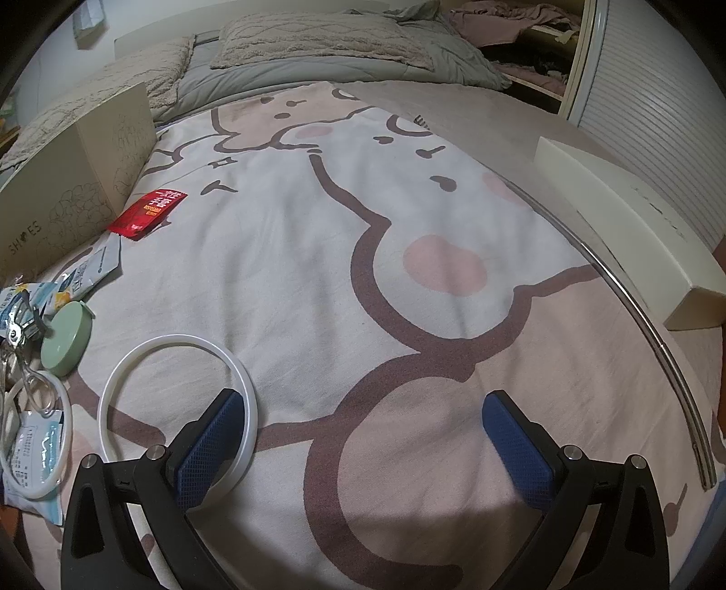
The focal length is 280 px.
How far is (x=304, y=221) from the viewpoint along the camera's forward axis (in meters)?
0.16

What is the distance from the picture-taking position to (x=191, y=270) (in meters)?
0.14

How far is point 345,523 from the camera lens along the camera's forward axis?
73 millimetres

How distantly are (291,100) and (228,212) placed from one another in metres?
0.34

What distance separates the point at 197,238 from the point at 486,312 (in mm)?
174

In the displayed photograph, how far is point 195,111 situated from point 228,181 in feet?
1.98

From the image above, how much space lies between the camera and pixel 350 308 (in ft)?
0.41

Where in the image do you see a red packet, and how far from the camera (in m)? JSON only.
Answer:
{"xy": [150, 213], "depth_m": 0.168}

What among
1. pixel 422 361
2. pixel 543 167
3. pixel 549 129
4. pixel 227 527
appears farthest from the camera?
pixel 549 129

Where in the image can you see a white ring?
[177, 404]

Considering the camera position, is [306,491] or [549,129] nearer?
[306,491]

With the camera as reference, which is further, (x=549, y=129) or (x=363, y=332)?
(x=549, y=129)

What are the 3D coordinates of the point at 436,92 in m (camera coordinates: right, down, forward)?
(0.186, -0.579, 0.554)

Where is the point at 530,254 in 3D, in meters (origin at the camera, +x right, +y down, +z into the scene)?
(0.101, -0.035, 0.148)

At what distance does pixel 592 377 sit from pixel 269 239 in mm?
185

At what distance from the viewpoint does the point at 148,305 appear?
119 millimetres

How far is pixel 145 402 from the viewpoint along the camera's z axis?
0.295ft

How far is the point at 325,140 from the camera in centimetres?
24.7

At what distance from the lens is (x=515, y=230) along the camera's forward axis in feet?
0.53
